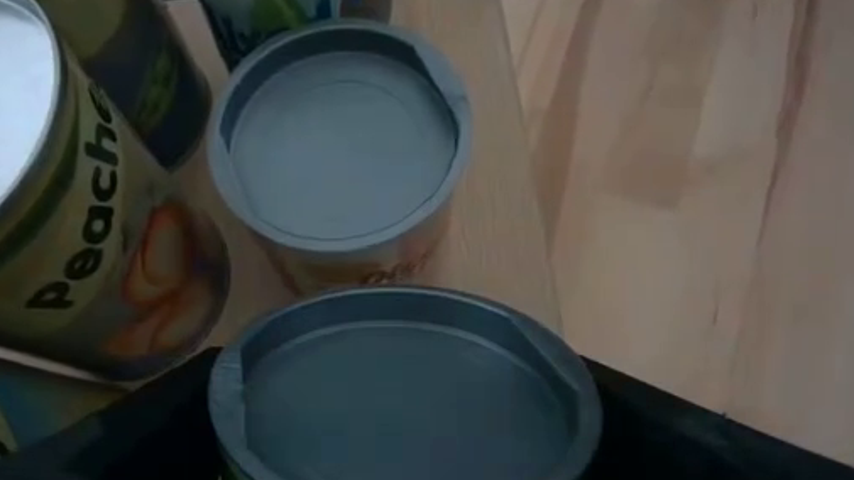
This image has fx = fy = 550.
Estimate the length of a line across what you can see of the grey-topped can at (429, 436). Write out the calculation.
Real span ~ 5.6 cm
Opposite edges: (217, 436), (599, 436)
Span in pixels = 599 - 217 = 382 px
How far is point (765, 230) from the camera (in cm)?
32.5
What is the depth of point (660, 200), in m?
0.336
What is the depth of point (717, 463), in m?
0.066
